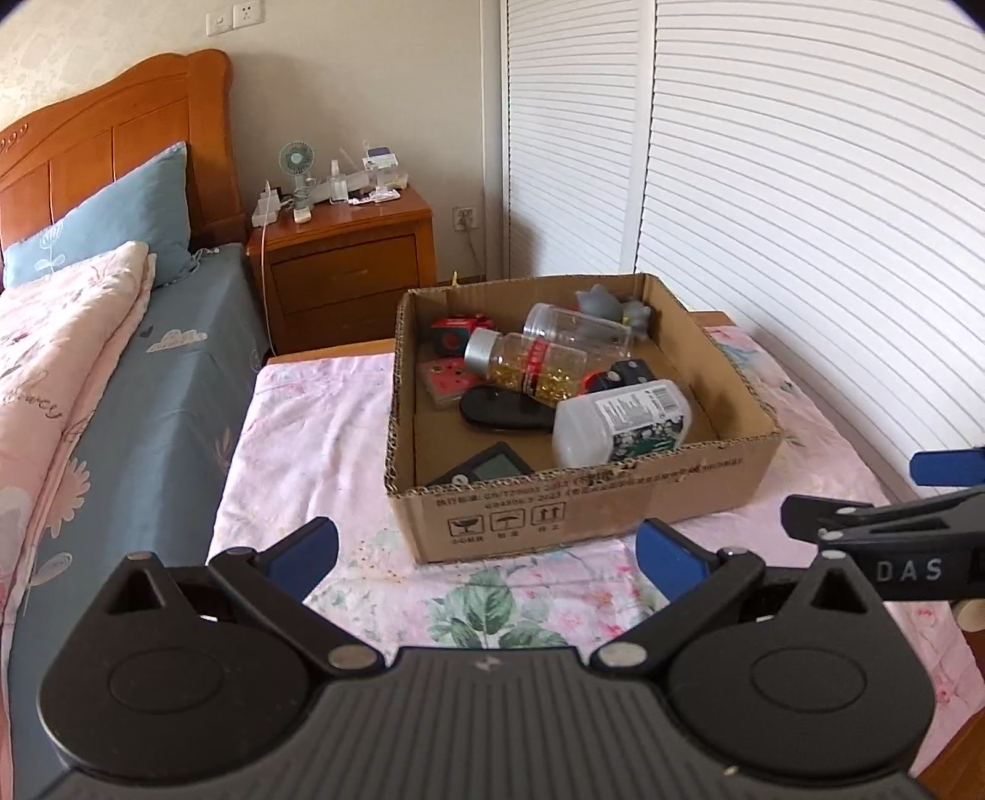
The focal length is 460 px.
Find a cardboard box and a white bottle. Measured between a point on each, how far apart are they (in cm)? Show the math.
Cardboard box: pixel (552, 506), depth ≈ 25.6 cm
White bottle: pixel (620, 423), depth ≈ 26.9 cm
Gap across the image ≈ 6.4 cm
Depth gap = 26.9 − 25.6 = 1.3 cm
Straight-line distance = √(gap across the image² + depth gap²) = √(6.4² + 1.3²) = 6.5 cm
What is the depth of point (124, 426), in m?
0.516
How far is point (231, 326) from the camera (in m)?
0.823
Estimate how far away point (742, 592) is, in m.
0.074
